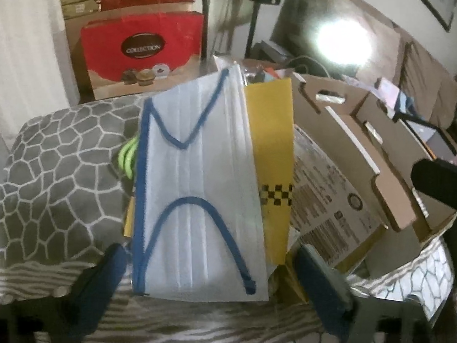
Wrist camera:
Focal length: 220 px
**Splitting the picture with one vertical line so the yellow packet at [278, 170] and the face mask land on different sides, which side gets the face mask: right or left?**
left

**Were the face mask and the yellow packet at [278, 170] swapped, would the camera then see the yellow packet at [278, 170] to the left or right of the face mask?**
left

